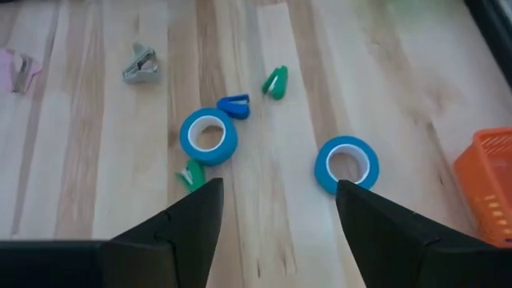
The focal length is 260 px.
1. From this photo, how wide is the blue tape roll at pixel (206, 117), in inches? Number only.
2.6
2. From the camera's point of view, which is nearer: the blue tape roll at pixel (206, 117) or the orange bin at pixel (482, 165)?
orange bin
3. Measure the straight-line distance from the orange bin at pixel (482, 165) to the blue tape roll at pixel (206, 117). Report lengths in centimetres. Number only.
26.4
